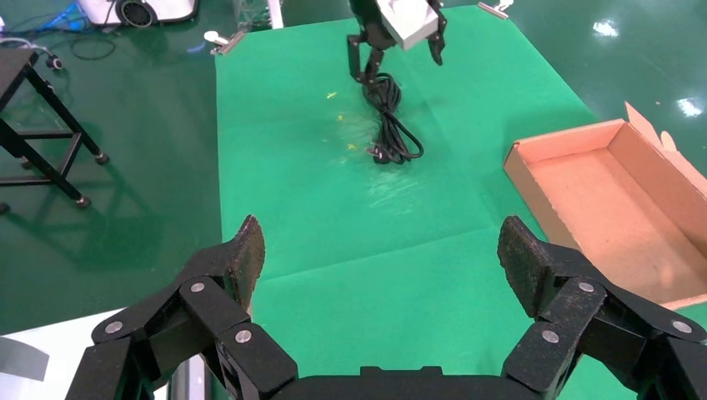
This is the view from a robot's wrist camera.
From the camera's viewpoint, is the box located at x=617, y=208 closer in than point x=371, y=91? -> Yes.
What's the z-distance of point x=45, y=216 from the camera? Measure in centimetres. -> 125.0 centimetres.
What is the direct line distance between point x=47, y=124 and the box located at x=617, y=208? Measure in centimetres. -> 199.1 centimetres.
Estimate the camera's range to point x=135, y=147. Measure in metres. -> 1.464 metres.
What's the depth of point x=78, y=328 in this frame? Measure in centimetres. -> 85.6 centimetres.
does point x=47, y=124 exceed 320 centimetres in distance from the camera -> No.
